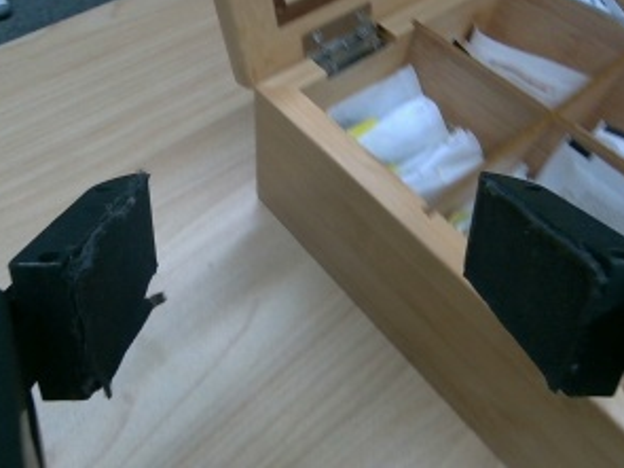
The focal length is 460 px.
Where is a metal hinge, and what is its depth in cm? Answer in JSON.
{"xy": [345, 39], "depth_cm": 19.1}
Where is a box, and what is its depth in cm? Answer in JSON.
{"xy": [381, 240], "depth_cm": 16.0}
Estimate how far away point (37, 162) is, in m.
0.246
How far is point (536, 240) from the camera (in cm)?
6.9
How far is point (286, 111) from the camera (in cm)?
16.8
